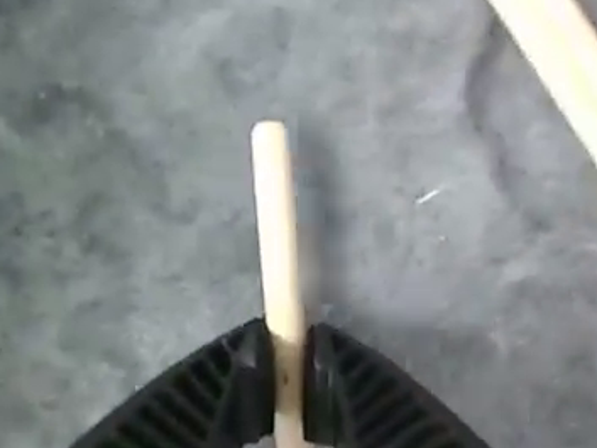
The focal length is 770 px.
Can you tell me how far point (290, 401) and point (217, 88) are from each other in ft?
0.179

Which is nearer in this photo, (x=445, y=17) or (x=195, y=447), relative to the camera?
(x=195, y=447)

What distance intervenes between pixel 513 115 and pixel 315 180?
0.035 metres

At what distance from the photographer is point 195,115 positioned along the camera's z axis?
0.133m

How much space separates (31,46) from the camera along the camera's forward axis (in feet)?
0.440

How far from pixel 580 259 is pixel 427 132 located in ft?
0.112

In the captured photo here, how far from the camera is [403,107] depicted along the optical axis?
13.0 cm

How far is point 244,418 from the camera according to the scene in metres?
0.115

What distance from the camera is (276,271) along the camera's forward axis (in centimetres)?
13.0

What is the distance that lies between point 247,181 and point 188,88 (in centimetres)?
1.9

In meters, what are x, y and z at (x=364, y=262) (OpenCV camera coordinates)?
(0.011, 0.007, 0.133)

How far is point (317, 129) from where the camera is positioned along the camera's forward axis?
0.432ft

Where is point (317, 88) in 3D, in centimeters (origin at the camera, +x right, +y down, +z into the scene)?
(0.3, -2.3, 13.1)

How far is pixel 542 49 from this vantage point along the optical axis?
0.419 feet

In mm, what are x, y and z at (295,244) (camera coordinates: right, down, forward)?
(-1, 3, 131)

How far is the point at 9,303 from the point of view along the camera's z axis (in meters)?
0.138

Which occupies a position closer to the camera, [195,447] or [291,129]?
[195,447]

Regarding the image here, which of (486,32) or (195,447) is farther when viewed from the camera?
(486,32)

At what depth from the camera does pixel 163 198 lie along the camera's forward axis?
13.5 centimetres

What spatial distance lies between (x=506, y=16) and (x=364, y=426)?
0.071m
